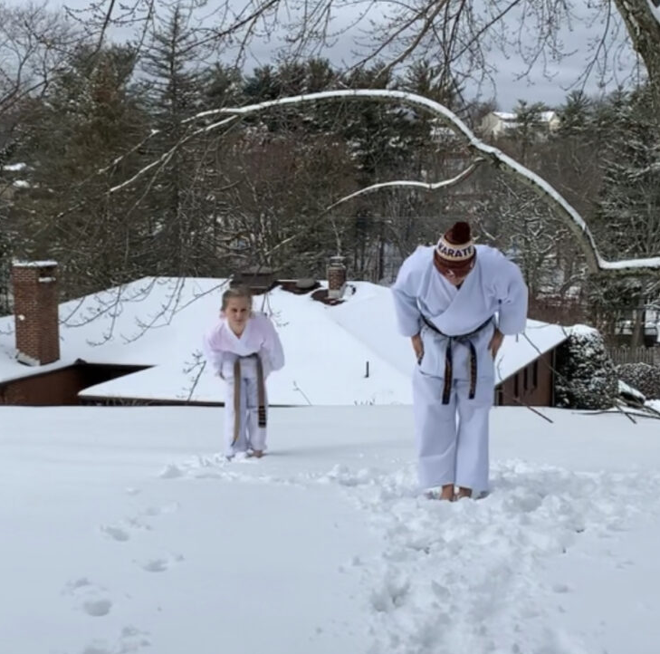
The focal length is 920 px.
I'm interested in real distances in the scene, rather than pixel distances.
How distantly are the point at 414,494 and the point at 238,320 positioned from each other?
6.41 ft

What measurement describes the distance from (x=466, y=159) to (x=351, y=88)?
11688 millimetres

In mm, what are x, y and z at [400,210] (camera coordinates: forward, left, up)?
(33328, -2535, 4155)

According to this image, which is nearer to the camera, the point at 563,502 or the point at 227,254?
the point at 563,502

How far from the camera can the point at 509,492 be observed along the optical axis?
15.6 feet

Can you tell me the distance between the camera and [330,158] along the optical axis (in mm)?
14376

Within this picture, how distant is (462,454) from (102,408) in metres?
4.60

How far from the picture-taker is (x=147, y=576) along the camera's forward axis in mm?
3318

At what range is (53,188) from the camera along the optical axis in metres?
25.1

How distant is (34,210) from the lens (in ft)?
95.2

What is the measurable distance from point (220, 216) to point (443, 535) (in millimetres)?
13451

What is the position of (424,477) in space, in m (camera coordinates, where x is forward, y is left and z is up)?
(4.86, -0.50, -0.80)

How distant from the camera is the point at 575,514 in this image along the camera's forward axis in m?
4.35

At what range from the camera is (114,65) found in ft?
29.6

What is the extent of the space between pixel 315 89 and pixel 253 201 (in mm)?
8179

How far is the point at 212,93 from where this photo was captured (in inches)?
402

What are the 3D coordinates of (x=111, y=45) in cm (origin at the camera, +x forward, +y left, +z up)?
(791, 182, 234)

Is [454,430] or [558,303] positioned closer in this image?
[454,430]

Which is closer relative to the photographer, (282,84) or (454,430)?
(454,430)

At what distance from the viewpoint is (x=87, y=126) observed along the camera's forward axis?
2636 cm

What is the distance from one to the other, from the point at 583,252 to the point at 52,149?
2587 centimetres

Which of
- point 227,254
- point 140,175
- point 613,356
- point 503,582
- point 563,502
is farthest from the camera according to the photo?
point 613,356

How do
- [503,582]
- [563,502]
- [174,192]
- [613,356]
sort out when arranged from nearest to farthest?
[503,582]
[563,502]
[174,192]
[613,356]
